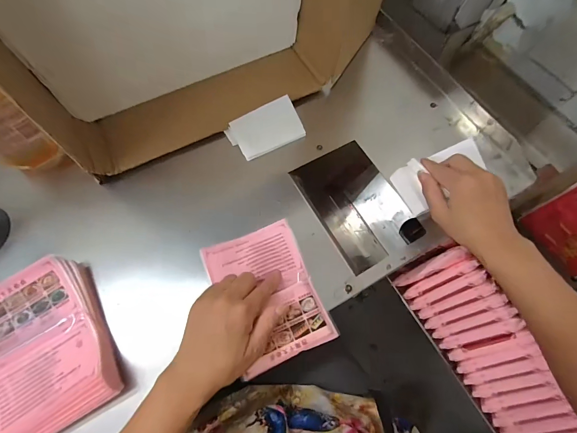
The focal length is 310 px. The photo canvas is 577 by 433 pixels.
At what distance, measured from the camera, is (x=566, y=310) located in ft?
0.950

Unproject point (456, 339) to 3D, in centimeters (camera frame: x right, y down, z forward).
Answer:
(24.4, 17.9, 44.7)

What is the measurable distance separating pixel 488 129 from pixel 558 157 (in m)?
0.518

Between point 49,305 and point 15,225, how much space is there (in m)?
0.149

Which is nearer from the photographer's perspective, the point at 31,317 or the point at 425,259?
the point at 31,317

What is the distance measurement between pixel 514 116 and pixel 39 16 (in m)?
1.049

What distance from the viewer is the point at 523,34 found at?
2.456 ft

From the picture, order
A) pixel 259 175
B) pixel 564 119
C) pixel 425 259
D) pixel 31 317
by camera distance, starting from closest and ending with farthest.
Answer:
pixel 31 317 < pixel 425 259 < pixel 259 175 < pixel 564 119

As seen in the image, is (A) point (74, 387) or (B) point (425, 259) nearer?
(A) point (74, 387)

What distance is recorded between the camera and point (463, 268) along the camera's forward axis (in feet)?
1.437

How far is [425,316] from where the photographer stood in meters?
0.467

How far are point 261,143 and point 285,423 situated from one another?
366 mm

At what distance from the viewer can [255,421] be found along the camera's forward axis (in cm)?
35.5

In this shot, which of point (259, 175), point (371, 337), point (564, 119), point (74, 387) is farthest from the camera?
point (371, 337)

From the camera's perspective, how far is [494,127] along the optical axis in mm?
466

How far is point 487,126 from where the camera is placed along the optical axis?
473 millimetres

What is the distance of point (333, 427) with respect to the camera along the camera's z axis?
0.353 meters

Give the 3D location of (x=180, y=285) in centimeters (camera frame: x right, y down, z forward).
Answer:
(-16.3, 10.4, 46.3)

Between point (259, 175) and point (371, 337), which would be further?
point (371, 337)

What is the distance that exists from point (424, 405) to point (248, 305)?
3.024ft

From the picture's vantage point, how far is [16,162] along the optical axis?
43.6cm

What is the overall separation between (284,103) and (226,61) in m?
0.143

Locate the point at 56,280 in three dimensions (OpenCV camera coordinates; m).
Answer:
(-0.276, 0.077, 0.367)
